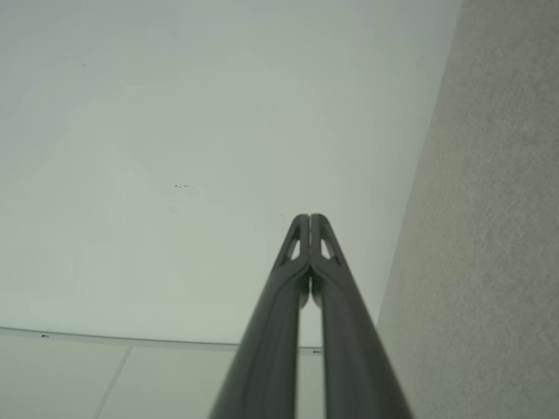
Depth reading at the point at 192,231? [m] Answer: 0.784 metres.
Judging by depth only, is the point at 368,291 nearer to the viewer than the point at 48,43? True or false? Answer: False.
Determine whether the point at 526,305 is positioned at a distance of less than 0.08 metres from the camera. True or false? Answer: False.
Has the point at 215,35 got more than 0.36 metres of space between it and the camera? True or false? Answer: True.
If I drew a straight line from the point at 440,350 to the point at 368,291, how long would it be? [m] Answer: 0.635 metres.
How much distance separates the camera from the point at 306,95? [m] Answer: 0.556 metres.
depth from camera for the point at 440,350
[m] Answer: 0.270 metres.
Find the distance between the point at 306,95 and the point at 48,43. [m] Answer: 0.491 metres.
